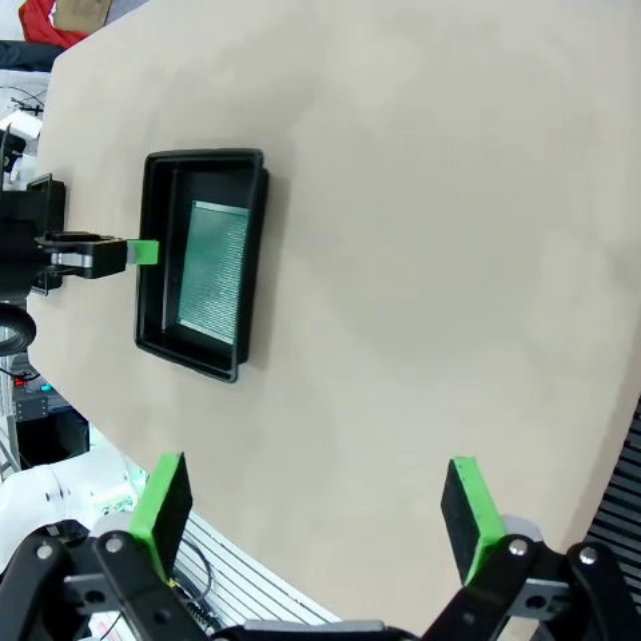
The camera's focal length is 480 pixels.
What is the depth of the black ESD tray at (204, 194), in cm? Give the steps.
Physical size ≈ 19.7 cm
Opposite edges: (192, 369), (208, 149)
Apparent size = √((208 − 192)² + (369 − 149)²) = 221 px
Depth = focal length × physical size ÷ apparent size = 480 × 19.7 ÷ 221 = 42.8 cm
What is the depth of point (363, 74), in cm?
31.1
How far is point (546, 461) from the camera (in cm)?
25.7
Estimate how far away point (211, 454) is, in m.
0.463
